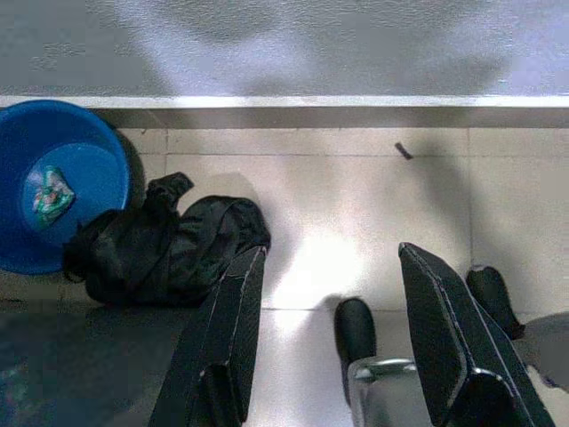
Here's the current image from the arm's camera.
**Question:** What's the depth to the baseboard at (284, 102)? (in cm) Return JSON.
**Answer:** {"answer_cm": 59.7}

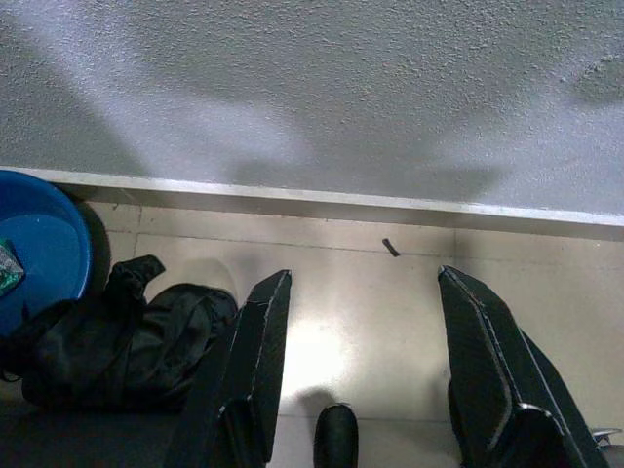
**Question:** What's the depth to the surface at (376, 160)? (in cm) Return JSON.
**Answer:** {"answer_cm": 49.9}

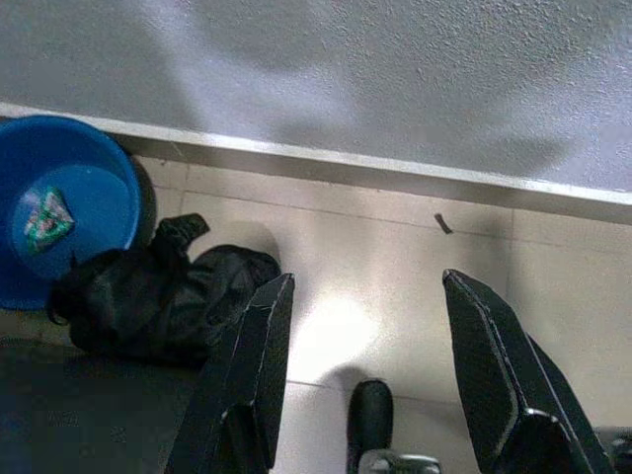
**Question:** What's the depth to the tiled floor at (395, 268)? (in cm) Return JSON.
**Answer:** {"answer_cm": 69.0}

